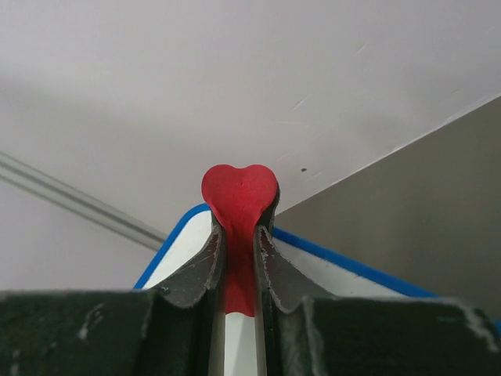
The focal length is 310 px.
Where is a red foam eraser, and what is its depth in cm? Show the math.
Pixel: (237, 193)
Edge pixels: (239, 168), (239, 312)
Size in pixels = 312 - 168 = 144 px
True size ≈ 6.6 cm
Depth = focal length · true size / size in pixels = 310 · 6.6 / 144 = 14.2 cm
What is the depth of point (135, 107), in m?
0.331
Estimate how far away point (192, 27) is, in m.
0.244
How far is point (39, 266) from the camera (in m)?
0.467
